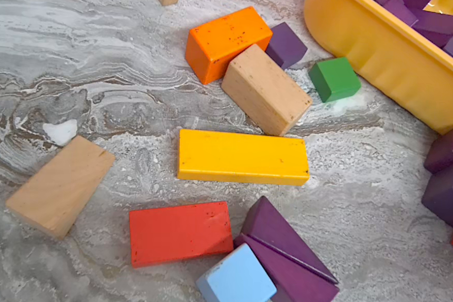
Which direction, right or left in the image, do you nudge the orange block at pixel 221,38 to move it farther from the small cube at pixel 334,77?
left
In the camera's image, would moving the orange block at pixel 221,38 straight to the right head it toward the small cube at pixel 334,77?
yes
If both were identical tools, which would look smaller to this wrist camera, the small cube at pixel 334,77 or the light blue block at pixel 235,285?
the small cube
